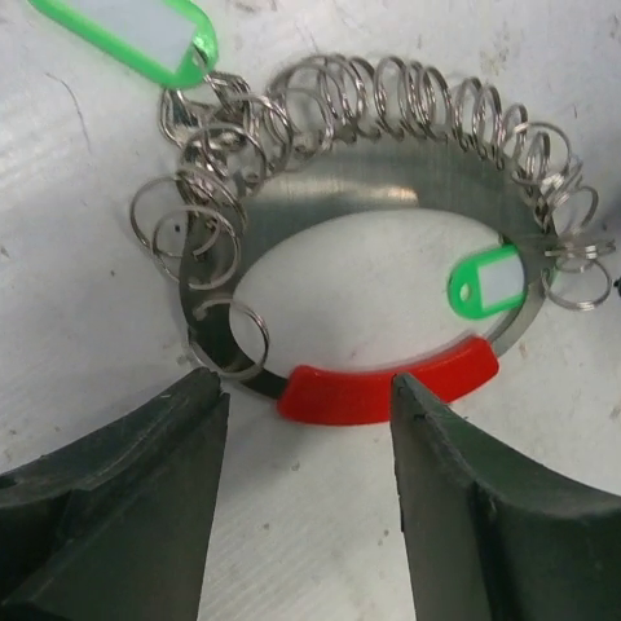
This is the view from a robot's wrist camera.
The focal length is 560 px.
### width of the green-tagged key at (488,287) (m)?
0.023 meters

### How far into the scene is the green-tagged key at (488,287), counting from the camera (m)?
0.198 meters

